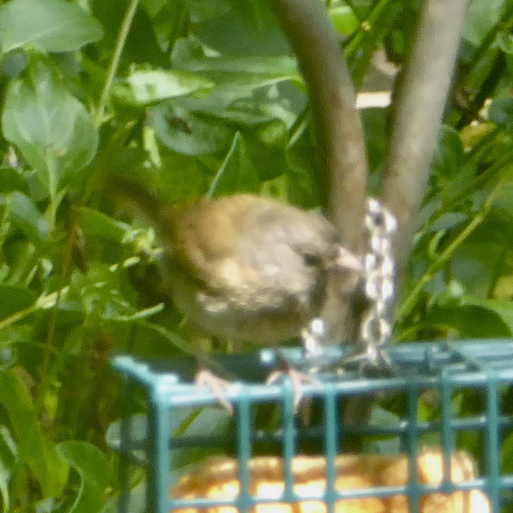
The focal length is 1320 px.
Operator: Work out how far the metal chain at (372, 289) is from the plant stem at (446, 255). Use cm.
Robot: 18.8 centimeters
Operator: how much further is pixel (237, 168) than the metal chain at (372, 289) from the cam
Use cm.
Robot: 13.4 centimeters
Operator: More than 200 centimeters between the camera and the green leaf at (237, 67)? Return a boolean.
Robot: false
